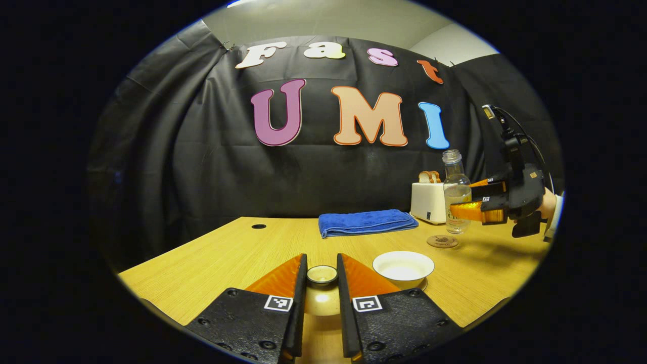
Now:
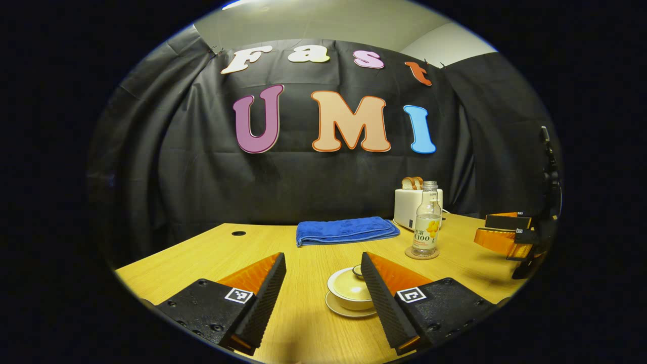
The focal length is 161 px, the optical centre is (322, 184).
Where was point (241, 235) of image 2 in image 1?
[262, 228]
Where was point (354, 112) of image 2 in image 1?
[372, 107]
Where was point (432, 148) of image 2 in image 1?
[446, 144]
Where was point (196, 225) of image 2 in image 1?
[213, 219]
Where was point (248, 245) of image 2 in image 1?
[272, 238]
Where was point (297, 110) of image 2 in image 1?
[318, 105]
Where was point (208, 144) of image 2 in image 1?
[226, 137]
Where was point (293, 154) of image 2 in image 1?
[313, 147]
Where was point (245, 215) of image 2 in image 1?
[264, 208]
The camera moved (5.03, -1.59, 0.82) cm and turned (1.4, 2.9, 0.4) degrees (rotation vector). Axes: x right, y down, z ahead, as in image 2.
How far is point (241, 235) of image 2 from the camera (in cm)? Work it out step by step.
Match in image 1: (262, 228)
Lens distortion: too large to triangulate
Depth ≈ 48.5 cm
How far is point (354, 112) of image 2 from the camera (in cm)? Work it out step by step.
Match in image 1: (372, 107)
Lens distortion: too large to triangulate
Depth ≈ 63.0 cm
